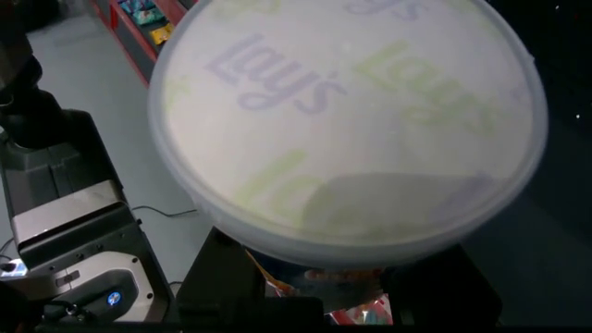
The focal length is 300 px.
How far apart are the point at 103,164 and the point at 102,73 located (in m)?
1.711

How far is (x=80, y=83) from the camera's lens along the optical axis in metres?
1.827

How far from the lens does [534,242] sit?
0.984 ft

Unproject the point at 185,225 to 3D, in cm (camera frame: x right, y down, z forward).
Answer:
(-47.4, 25.2, 133.1)

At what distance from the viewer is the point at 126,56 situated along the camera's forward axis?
1.950 metres

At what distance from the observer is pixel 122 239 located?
18.48 inches

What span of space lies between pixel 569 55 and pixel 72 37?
8.548 feet

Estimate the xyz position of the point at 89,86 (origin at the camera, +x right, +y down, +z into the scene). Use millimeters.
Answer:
(-1223, -486, 1813)

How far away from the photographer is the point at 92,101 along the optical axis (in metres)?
1.751

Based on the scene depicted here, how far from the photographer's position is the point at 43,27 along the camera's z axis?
212.4 centimetres

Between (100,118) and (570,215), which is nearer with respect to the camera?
(570,215)

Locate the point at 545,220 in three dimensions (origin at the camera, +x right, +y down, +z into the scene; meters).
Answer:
(0.258, 0.054, 0.312)

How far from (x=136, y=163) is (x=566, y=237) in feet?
5.272

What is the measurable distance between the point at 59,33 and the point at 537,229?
9.019ft

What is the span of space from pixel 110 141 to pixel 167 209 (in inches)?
21.46

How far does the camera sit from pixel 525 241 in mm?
300

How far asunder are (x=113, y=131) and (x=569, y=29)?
71.20 inches

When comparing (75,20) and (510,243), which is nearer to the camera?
(510,243)

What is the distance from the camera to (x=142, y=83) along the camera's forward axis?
180.4cm

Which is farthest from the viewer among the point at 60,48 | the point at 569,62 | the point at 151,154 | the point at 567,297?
the point at 60,48

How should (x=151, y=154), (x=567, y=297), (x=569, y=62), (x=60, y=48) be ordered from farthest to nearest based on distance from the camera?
(x=60, y=48) → (x=151, y=154) → (x=569, y=62) → (x=567, y=297)

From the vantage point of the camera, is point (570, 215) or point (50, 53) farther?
point (50, 53)

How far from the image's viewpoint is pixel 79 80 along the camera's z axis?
6.044 feet
